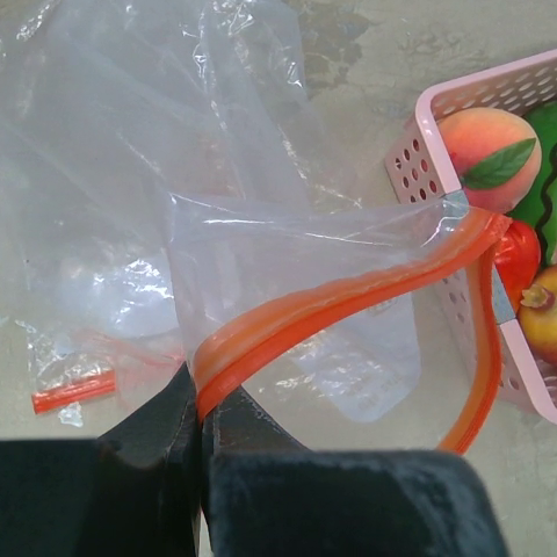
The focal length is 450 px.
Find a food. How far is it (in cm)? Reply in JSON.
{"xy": [494, 151], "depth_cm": 26.7}
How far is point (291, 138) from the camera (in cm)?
34.5
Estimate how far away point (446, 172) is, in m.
0.260
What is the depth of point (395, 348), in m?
0.311
